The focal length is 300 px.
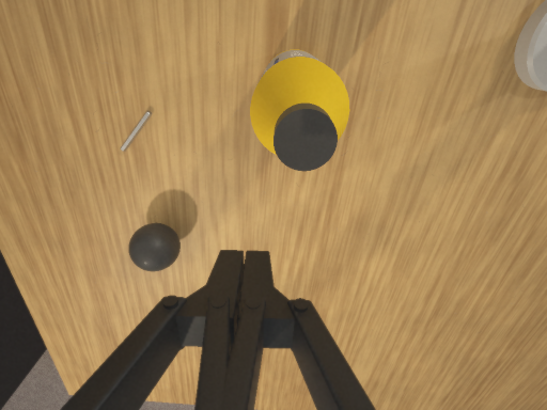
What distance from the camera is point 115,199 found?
0.376 metres

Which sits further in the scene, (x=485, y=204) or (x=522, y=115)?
(x=485, y=204)

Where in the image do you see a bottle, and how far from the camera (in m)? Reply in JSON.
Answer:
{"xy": [301, 123], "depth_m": 0.134}

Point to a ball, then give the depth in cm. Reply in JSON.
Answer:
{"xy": [154, 247], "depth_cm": 34.5}

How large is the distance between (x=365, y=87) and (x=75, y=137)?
32.5 centimetres

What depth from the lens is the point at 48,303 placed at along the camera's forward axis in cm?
47.7

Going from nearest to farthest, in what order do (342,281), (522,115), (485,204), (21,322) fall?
(522,115)
(485,204)
(342,281)
(21,322)

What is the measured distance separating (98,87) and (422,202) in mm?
390

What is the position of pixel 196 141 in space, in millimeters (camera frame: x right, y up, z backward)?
(-88, 72, -335)

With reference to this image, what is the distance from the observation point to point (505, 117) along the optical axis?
0.312 m

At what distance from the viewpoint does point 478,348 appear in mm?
502

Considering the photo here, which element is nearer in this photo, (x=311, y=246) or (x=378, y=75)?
(x=378, y=75)

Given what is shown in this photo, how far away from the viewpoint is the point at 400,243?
15.65 inches

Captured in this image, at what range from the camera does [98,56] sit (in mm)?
294

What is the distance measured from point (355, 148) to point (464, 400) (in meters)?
0.588

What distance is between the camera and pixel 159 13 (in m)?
0.274

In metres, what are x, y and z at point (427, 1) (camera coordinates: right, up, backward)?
(0.138, 0.182, -0.264)

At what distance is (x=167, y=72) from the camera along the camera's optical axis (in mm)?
299

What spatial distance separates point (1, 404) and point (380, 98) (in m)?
0.879
